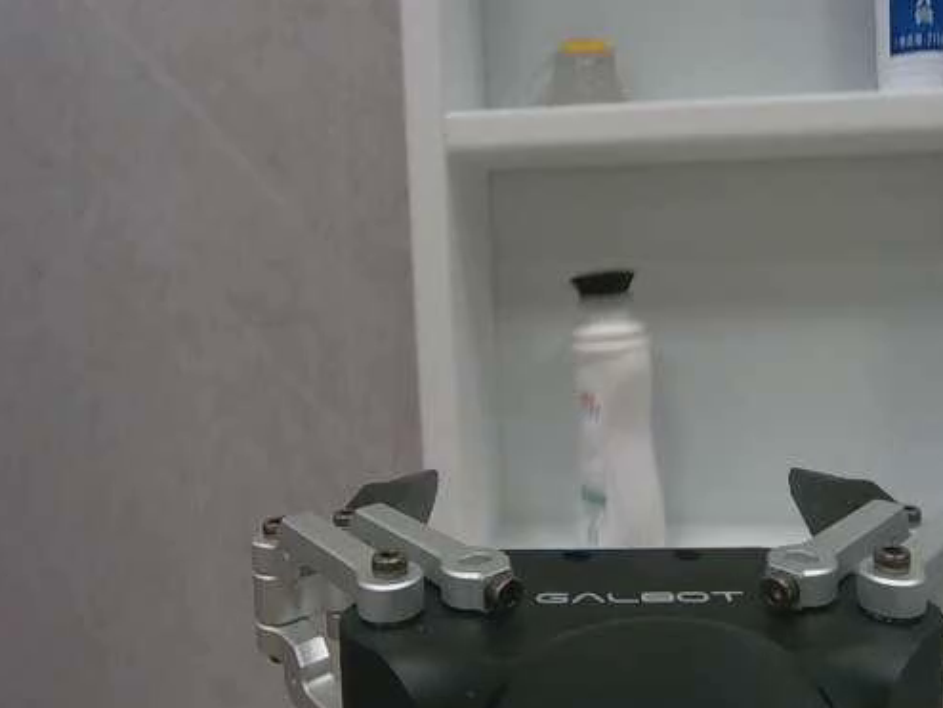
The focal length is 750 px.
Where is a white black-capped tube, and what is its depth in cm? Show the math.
Position in the image: (609, 418)
Edges: (581, 412), (651, 406)
Size in the image = √((651 - 581)² + (412 - 406)²) = 70 px
Physical size ≈ 3.5 cm
Depth = focal length · physical size / size in the image = 750 · 3.5 / 70 = 37.5 cm
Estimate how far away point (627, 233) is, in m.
0.429
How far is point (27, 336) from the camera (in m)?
0.479
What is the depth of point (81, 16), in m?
0.461
